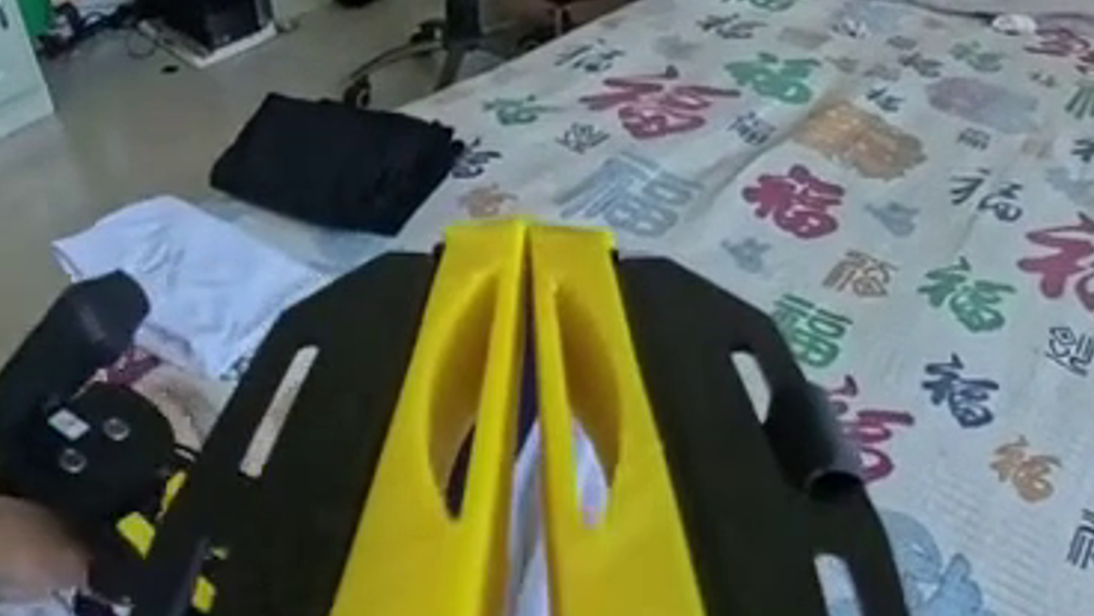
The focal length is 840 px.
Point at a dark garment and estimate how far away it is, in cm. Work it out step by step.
Location: (310, 162)
Edges: (231, 148), (442, 184)
Size in the image = √((442 − 231)² + (184 − 148)²) = 214 px
Real size ≈ 27.2 cm
Depth = focal length × real size ÷ size in the image = 840 × 27.2 ÷ 214 = 106.8 cm
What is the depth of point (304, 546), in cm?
7.3
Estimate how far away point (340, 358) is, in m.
0.093
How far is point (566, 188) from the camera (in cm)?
101.4
